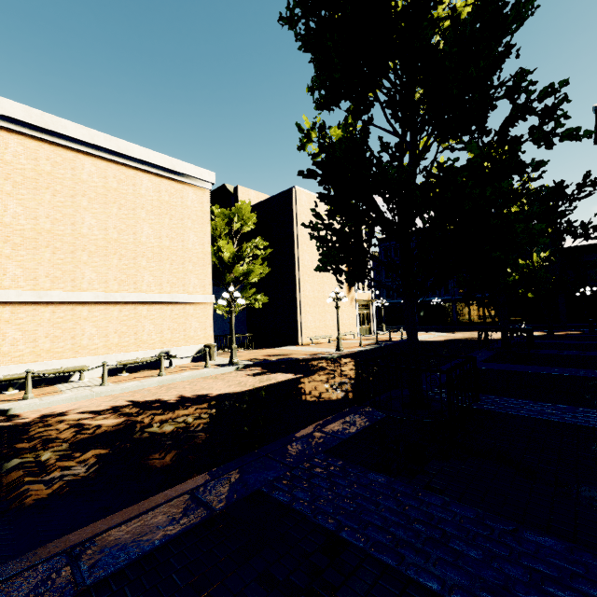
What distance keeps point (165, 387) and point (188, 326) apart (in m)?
5.41

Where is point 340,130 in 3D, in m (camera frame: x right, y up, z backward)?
(1.21, 4.79, -8.48)

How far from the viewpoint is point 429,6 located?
17.7 feet

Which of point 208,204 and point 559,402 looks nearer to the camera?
point 559,402

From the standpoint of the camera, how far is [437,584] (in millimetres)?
2375

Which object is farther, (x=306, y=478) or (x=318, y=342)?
(x=318, y=342)

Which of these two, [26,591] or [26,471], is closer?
[26,591]

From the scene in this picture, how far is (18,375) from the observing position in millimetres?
10000

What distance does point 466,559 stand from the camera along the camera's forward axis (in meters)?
2.60

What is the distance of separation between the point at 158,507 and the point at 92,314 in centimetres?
1149

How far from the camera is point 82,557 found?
9.20ft

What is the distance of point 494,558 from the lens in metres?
2.60

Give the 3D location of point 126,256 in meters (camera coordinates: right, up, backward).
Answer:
(-7.82, 1.93, -13.55)

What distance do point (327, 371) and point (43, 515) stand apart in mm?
9432

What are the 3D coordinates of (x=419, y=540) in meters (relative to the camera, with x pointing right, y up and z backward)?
(1.15, -2.30, -2.84)

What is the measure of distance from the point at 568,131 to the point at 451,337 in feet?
72.8

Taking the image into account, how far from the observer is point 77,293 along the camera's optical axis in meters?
12.1

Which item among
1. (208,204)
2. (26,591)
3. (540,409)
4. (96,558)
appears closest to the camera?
(26,591)

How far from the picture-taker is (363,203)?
20.8ft

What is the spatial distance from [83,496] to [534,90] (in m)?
8.86

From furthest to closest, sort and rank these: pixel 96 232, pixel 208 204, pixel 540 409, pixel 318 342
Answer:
pixel 318 342, pixel 208 204, pixel 96 232, pixel 540 409

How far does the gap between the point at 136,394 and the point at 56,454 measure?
14.3 ft

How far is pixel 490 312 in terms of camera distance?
34.0 metres
